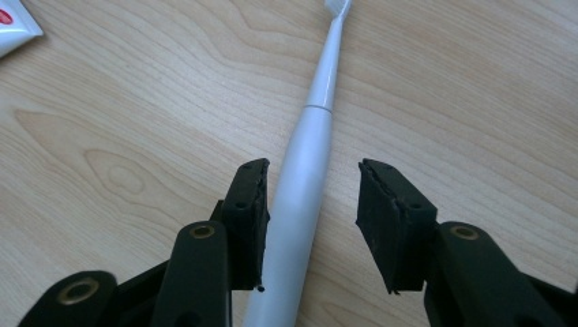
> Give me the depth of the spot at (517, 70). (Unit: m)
About 0.170 meters
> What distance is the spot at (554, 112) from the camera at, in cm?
About 16.5 centimeters
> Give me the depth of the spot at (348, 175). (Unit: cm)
About 16.7 centimeters
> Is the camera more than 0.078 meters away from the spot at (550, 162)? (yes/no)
Yes
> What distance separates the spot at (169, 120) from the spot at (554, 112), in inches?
About 8.7 inches
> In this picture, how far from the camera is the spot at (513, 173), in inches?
About 6.4 inches
